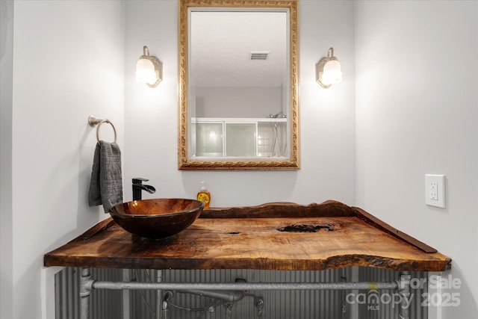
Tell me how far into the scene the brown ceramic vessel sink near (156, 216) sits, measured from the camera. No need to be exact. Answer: roughly 1.2 metres
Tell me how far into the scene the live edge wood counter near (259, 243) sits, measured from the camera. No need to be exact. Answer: roughly 1.3 metres
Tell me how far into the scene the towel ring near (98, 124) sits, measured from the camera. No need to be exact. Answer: roughly 1.5 metres
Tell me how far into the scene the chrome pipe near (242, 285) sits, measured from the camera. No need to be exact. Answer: roughly 1.2 metres
